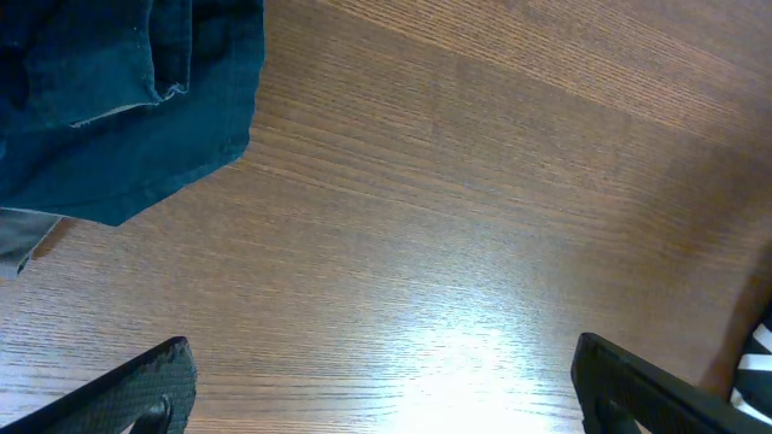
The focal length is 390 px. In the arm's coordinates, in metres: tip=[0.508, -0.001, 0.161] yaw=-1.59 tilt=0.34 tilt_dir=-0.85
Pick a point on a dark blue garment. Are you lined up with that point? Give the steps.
Dark blue garment: at (122, 98)
Spot straight below the gripper: (321, 211)
Gap right in the picture ≈ -0.070 m
Gap up in the picture ≈ 0.063 m
Picture right, in the arm's axes = (cos(yaw), sin(yaw)) = (cos(-1.59), sin(-1.59)) = (-0.019, -1.000)
Picture up, in the arm's axes = (-sin(yaw), cos(yaw)) = (1.000, -0.019)
Move = gap right * picture right + gap up * picture up = -0.070 * (-0.019, -1.000) + 0.063 * (1.000, -0.019) = (0.064, 0.069) m
Goal = tip + move = (0.508, -0.001) + (0.064, 0.069) = (0.572, 0.068) m
Distance to move = sqrt(0.064^2 + 0.069^2) = 0.094 m
Lined up (within 0.02 m)? 0.094 >= 0.02, so no
